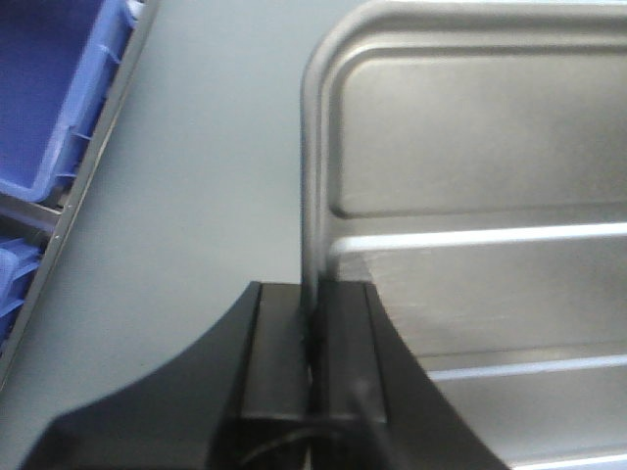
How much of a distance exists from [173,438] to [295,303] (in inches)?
2.04

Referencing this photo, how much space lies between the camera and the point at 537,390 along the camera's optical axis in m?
0.157

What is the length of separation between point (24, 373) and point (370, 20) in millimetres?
1007

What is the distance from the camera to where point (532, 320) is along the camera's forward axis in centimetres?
14.8

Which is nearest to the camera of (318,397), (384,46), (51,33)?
(318,397)

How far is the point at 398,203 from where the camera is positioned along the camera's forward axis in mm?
126

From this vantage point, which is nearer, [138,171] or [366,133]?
[366,133]

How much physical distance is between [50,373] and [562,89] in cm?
99.5

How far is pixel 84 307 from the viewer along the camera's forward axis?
2.981ft

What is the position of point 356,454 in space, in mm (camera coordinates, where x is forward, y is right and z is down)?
(65, 7, 32)

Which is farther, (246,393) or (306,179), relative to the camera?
(306,179)

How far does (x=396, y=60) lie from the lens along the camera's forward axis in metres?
0.114

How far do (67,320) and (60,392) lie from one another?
0.431 ft

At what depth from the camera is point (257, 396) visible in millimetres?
74

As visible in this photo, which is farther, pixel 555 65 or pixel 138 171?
pixel 138 171

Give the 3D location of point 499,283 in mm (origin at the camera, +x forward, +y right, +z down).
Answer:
(143, 58, 21)

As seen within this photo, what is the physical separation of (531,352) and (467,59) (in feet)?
0.306

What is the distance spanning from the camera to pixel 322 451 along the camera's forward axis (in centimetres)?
7.4

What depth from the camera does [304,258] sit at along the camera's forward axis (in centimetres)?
11.1

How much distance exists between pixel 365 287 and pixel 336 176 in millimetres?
28

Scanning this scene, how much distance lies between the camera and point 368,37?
0.108 metres

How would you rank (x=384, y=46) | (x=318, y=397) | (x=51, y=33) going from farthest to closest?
(x=51, y=33)
(x=384, y=46)
(x=318, y=397)

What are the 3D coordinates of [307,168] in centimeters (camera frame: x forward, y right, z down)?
(11.0, 0.1, -1.0)
